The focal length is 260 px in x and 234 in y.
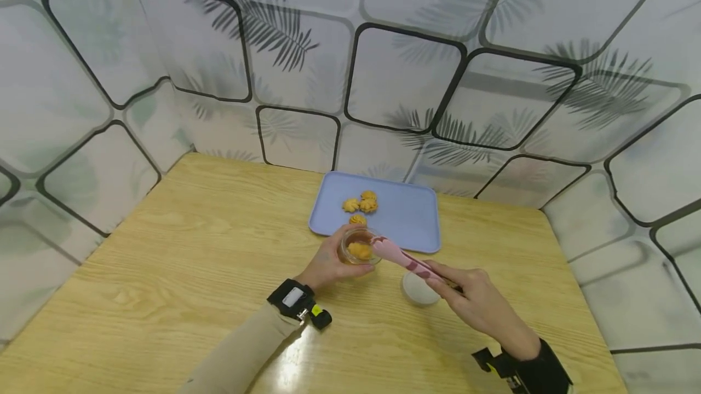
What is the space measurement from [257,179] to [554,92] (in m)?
0.657

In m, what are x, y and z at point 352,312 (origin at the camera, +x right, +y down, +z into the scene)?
(0.005, 0.236, 0.484)

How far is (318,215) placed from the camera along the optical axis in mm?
605

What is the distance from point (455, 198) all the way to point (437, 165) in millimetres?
145

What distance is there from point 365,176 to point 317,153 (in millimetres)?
148

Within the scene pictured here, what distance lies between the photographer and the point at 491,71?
0.452 metres

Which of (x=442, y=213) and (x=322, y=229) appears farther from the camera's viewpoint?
(x=442, y=213)

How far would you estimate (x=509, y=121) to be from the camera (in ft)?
1.707

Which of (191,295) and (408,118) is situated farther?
(408,118)

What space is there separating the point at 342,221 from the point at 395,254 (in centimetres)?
22.5

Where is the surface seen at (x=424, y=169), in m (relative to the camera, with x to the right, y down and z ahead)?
(0.188, -0.075, 0.658)

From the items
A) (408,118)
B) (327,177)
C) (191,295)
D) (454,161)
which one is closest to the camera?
(191,295)

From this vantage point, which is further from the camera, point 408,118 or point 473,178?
point 473,178

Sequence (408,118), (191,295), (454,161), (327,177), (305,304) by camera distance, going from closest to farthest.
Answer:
1. (305,304)
2. (191,295)
3. (408,118)
4. (454,161)
5. (327,177)

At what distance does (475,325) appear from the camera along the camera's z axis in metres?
0.343

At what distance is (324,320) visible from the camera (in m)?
0.447

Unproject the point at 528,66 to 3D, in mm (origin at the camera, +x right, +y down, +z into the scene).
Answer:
(298, -242, 440)

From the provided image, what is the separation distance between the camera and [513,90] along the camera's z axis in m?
0.472

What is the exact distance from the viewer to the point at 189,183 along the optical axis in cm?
63.9

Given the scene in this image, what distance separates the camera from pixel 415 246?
60.0cm

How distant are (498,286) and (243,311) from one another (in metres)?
0.506

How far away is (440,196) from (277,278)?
48.0 cm

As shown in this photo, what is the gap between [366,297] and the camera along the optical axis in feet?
1.652
